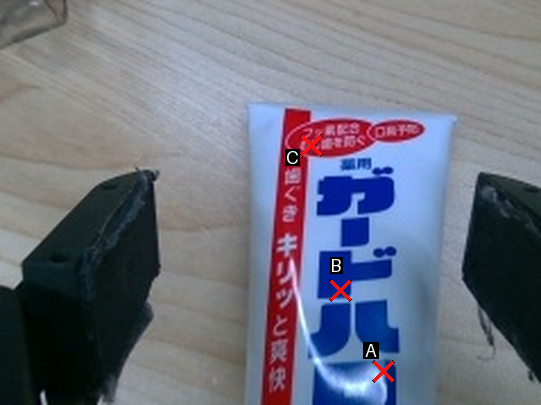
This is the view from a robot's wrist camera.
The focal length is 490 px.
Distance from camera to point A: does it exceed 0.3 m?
Nope.
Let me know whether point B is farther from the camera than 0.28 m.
Nope.
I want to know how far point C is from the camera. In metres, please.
0.133 m.
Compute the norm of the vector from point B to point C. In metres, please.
0.041 m.
